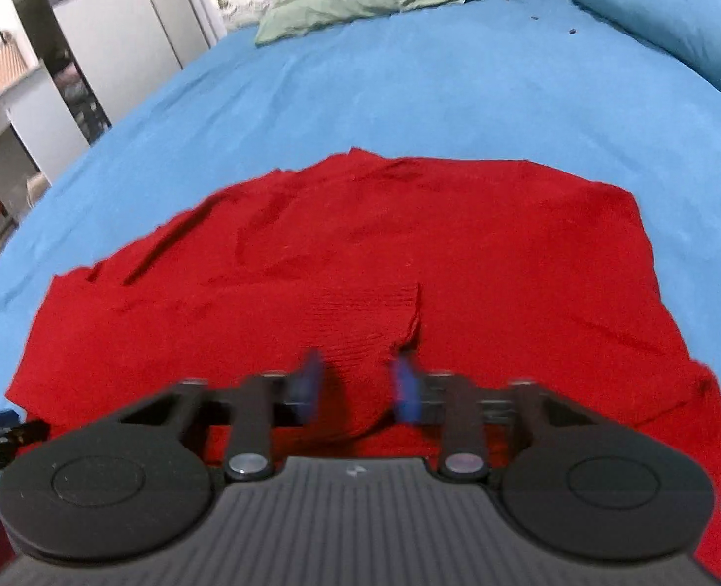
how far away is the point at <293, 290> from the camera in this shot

Around 0.168 meters.

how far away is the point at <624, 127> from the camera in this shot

Around 0.211 meters.

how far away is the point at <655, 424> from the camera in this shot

Around 0.094 meters.

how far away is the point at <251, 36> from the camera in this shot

Around 0.937 meters.

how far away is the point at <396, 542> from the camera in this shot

Around 0.043 meters.

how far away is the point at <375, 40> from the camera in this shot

Around 0.528 meters.

